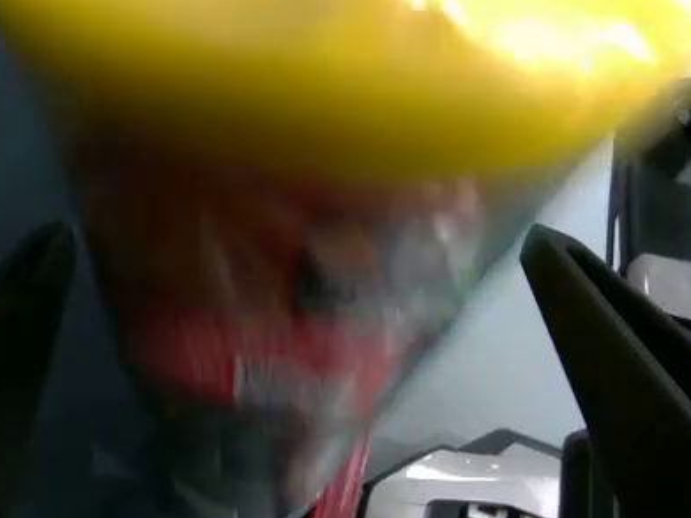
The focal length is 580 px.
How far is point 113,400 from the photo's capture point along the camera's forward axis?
0.716 ft

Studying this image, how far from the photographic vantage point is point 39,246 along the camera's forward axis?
0.106 metres

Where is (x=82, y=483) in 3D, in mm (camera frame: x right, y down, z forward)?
(-96, 83, 200)

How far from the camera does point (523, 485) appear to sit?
100.8cm

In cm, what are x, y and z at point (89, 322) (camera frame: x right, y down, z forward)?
(-10.8, 2.7, 23.3)

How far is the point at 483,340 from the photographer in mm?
1305

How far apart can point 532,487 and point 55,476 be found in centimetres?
95.3

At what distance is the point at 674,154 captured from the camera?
511 mm

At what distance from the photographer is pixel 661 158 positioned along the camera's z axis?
0.513 m

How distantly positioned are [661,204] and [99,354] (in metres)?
0.442

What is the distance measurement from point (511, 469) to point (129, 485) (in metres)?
0.955

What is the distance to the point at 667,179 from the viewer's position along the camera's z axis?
508 millimetres

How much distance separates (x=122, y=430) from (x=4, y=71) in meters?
0.219

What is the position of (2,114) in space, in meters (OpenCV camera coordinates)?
(-0.180, -0.077, 0.283)

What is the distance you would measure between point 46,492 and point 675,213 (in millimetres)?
478

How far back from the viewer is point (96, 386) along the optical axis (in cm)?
22.0

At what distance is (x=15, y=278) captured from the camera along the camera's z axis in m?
0.095
